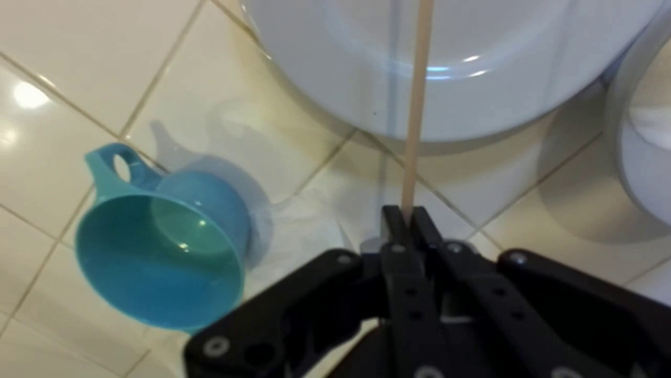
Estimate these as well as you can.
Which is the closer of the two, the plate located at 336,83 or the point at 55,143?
plate located at 336,83

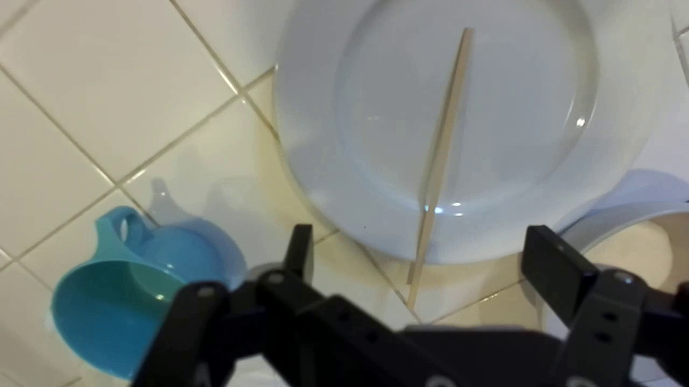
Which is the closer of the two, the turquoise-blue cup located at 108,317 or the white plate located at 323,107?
white plate

